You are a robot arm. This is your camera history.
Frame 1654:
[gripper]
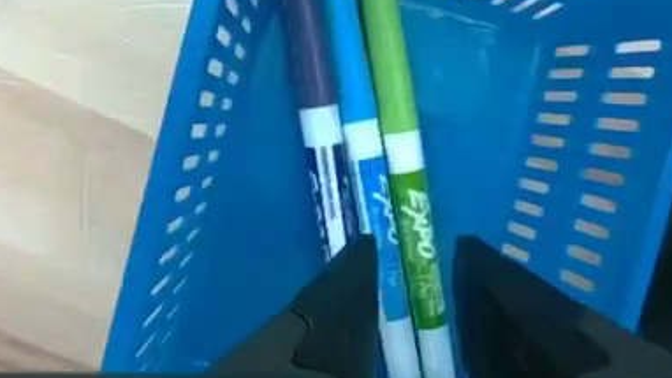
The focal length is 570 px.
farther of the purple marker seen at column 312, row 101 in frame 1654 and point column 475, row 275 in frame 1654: The purple marker seen at column 312, row 101 in frame 1654.
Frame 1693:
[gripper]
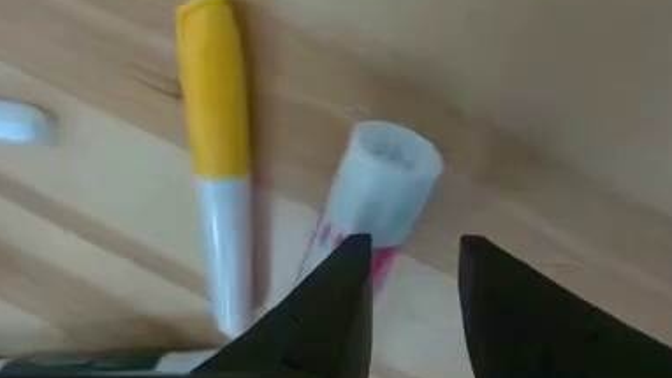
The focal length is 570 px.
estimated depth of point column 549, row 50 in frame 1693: 10cm.
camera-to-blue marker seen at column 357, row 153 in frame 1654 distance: 16cm.
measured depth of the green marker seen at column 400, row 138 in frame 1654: 16cm.
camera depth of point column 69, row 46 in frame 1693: 13cm.
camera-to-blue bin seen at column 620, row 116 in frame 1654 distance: 14cm.
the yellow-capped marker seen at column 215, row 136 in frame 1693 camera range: 12cm.
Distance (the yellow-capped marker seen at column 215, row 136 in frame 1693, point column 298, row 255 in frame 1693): 4cm.
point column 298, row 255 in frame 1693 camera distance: 14cm.
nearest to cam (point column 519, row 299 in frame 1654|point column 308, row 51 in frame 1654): Point column 519, row 299 in frame 1654.
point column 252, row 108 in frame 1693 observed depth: 12cm.
